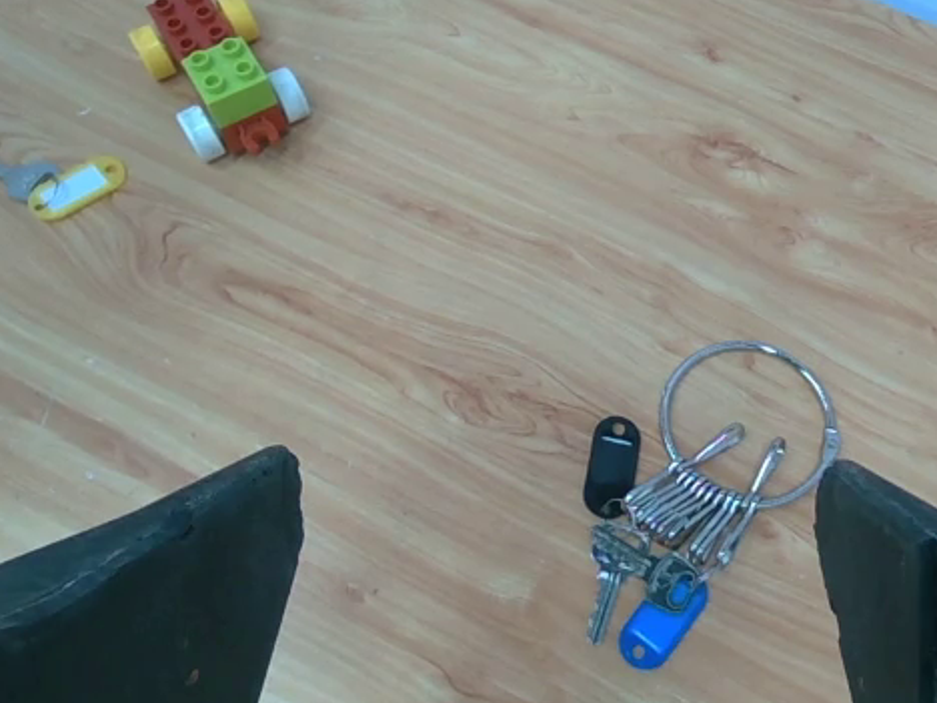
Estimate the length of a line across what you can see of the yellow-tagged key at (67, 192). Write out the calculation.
True span ≈ 4.9 cm
Edge pixels: (33, 211), (123, 163)
Span in pixels = √((123 − 33)² + (211 − 163)²) = 102 px
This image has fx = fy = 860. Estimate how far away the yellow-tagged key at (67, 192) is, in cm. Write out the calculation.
Distance = focal length × true span ÷ span in pixels = 860 × 4.9 ÷ 102 = 41.3 cm
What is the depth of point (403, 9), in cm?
49.9
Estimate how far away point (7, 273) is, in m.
0.417
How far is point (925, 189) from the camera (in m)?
0.468
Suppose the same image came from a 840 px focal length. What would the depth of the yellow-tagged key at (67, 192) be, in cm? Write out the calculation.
Distance = focal length × true span ÷ span in pixels = 840 × 4.9 ÷ 102 = 40.4 cm
